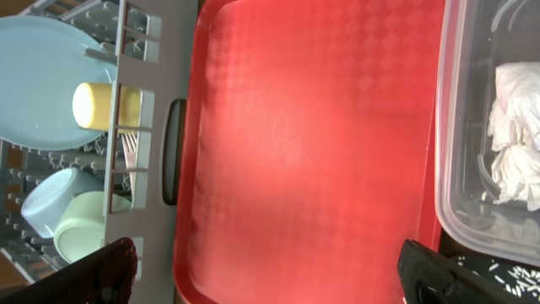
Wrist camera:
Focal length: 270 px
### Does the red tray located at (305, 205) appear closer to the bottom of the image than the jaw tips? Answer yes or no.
no

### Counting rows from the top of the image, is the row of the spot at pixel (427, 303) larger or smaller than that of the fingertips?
larger

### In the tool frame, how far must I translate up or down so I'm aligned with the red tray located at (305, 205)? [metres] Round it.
down by 0.09 m

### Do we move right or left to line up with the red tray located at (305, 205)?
right

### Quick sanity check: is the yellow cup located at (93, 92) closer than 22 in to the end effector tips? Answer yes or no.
yes

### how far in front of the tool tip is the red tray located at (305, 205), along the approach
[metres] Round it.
~0.16 m

